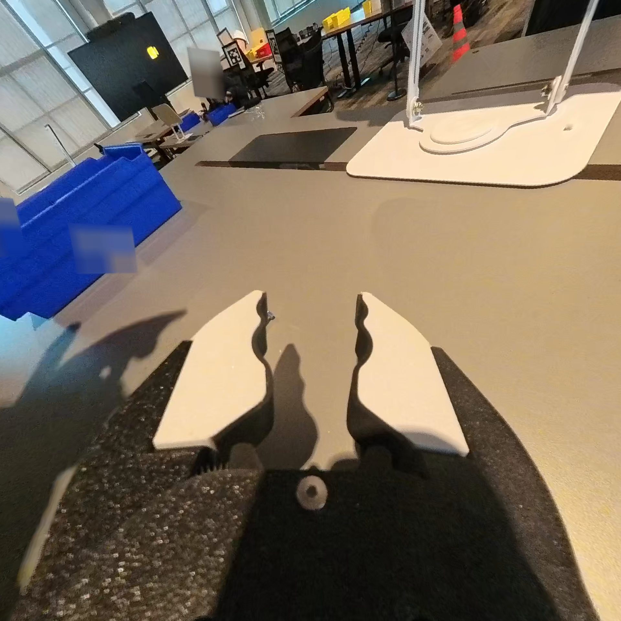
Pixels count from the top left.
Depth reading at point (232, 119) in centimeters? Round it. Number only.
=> 276
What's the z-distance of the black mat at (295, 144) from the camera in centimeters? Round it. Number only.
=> 45
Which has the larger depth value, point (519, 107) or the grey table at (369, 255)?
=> point (519, 107)
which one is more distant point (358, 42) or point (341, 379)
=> point (358, 42)
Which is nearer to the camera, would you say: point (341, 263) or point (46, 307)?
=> point (341, 263)
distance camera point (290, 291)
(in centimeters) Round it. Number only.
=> 24
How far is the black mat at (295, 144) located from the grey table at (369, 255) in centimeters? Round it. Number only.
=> 33
